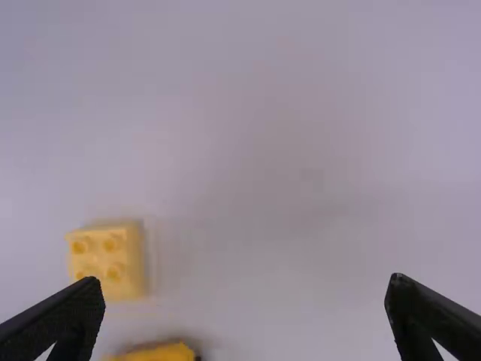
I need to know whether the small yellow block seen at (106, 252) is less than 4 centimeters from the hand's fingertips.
no
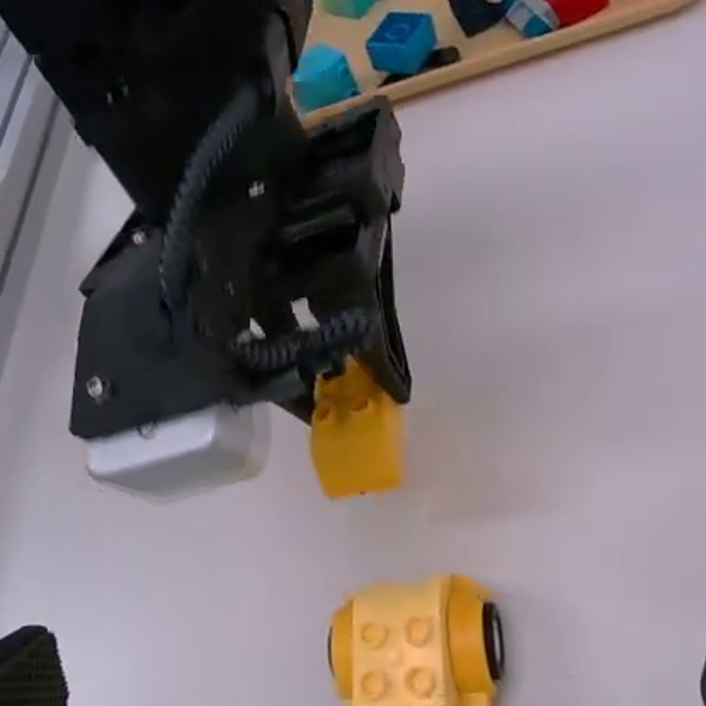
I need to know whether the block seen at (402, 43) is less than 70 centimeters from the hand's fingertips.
yes
